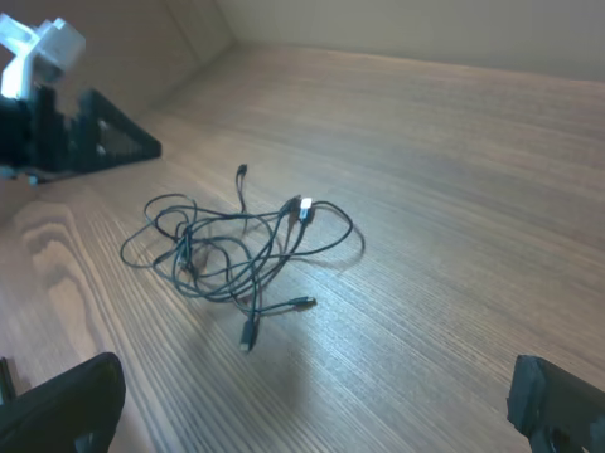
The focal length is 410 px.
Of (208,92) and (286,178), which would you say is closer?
(286,178)

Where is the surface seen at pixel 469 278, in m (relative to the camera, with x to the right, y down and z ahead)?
(0.159, 0.050, 0.379)

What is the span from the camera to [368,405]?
344mm

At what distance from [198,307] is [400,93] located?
1.387 ft

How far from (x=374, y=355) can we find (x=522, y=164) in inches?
10.55

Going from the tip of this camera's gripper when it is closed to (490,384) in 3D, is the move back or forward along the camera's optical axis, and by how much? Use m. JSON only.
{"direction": "forward", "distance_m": 0.220}

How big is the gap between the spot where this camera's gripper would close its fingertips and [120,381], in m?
0.05

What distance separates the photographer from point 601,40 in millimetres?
451

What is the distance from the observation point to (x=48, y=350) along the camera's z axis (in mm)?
555

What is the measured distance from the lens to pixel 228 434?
14.86 inches

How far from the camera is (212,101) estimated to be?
0.86 m

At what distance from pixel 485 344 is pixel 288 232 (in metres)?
0.27

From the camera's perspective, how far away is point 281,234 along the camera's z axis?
1.701ft

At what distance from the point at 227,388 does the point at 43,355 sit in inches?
11.96

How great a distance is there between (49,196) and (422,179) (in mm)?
764

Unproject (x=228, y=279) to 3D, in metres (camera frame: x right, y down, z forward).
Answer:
(-0.089, 0.065, 0.504)

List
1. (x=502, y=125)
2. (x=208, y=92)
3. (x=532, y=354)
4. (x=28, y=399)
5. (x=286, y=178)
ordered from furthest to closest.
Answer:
(x=208, y=92)
(x=286, y=178)
(x=502, y=125)
(x=532, y=354)
(x=28, y=399)

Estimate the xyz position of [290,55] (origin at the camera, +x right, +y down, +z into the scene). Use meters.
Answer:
(-0.024, -0.357, 0.853)

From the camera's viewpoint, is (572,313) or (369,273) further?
(369,273)

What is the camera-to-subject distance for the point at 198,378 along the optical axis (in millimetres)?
431

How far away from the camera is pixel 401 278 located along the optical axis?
0.41 metres

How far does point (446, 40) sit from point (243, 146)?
0.36 m

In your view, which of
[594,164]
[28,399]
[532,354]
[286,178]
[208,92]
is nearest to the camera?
[28,399]

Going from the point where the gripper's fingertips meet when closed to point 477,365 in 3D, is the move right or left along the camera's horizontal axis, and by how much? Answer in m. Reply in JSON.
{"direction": "right", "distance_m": 0.139}

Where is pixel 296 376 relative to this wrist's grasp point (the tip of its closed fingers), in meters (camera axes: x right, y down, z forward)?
(-0.010, 0.108, 0.292)

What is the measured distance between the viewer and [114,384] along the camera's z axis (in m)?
0.09

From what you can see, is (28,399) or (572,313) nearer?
(28,399)
